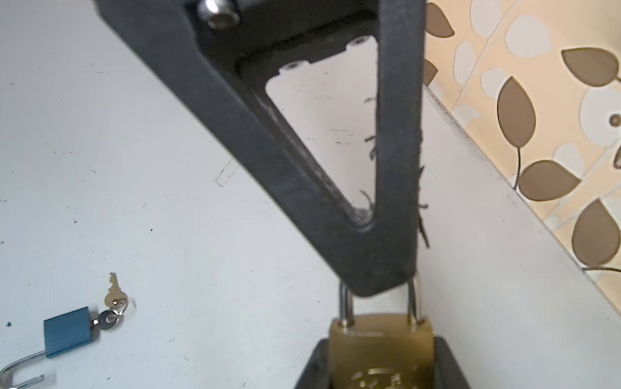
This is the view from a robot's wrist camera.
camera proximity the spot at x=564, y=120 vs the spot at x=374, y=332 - the spot at x=374, y=332
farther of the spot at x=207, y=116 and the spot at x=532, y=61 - the spot at x=532, y=61
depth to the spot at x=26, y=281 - 31.9 centimeters
